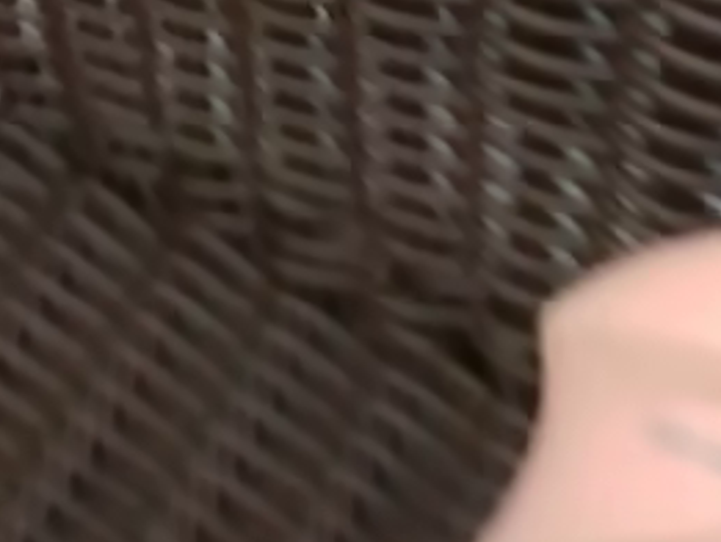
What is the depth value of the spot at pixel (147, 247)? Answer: 0.297 m.
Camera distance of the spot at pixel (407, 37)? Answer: 0.243 m.
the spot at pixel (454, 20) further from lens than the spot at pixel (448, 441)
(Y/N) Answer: N.
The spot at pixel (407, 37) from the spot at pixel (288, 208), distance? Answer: 0.052 m.
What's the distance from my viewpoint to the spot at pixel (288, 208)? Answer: 0.285 m.
